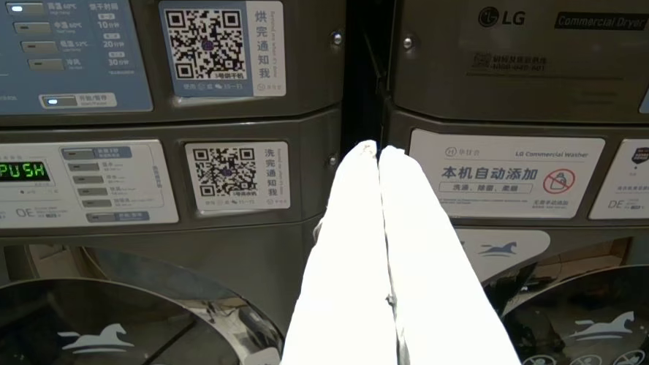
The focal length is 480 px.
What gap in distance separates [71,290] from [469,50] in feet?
1.77

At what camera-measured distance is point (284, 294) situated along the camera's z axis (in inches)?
24.08

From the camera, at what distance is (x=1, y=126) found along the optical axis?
43.2 centimetres

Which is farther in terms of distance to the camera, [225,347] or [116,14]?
[225,347]

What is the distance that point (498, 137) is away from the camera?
464 mm

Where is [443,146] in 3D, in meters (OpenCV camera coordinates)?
(0.118, -0.036, 0.474)

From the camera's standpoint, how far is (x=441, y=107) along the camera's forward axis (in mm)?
447

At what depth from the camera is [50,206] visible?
48.7cm

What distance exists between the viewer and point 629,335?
2.283 ft

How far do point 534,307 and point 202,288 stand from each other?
0.44 metres

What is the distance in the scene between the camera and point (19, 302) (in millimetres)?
614

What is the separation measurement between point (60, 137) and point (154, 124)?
0.09 m

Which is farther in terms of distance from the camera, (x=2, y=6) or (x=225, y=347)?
(x=225, y=347)

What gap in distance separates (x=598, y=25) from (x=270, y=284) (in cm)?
44.0

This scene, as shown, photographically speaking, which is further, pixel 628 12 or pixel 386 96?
pixel 386 96

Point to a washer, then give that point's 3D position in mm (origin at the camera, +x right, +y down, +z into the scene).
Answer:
(85, 341), at (-329, 220, 661)

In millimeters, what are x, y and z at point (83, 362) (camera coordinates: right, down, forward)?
(-345, 258, 685)

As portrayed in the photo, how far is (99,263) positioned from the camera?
56.3 centimetres
